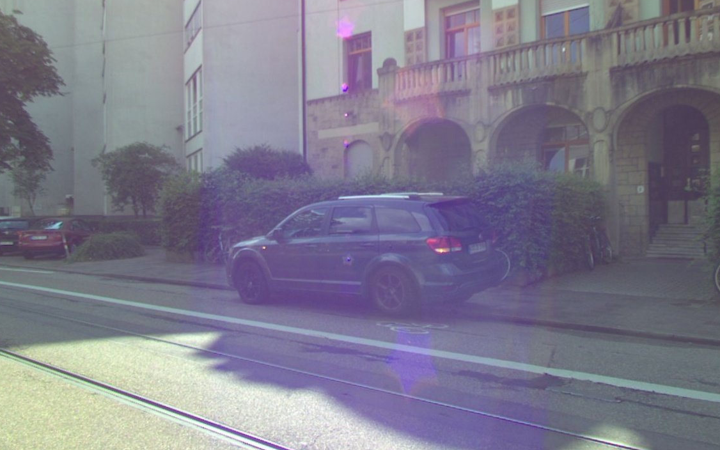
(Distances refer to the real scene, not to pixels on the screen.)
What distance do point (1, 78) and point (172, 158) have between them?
9.57 m

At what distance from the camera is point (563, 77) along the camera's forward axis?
15009 millimetres

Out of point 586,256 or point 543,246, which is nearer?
point 543,246

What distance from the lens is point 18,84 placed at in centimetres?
3099

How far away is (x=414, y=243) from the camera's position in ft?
28.0

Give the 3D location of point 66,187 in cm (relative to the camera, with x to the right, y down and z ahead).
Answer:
(-2051, -253, 4382)

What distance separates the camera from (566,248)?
12.8 m

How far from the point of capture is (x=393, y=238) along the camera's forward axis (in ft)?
28.7

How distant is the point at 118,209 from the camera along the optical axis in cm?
3316

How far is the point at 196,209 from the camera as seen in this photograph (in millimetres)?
18010

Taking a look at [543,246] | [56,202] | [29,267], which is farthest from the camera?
[56,202]

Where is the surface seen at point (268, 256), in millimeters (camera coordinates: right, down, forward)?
(-1481, 489, 10238)

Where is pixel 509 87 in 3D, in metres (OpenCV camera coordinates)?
(3.73, -3.34, 15.95)

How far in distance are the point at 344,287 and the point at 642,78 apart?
28.9 ft

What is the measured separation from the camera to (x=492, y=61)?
53.4 feet

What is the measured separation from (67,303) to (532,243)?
319 inches

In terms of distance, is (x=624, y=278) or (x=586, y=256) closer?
(x=624, y=278)

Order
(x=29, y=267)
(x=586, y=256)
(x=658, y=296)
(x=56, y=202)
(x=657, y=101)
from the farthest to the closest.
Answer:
1. (x=56, y=202)
2. (x=29, y=267)
3. (x=657, y=101)
4. (x=586, y=256)
5. (x=658, y=296)

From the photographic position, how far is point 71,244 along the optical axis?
22172 mm

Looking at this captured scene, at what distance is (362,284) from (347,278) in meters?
0.26

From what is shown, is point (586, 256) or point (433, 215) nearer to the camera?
point (433, 215)

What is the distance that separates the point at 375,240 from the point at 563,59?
875cm

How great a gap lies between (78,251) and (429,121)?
12135 mm
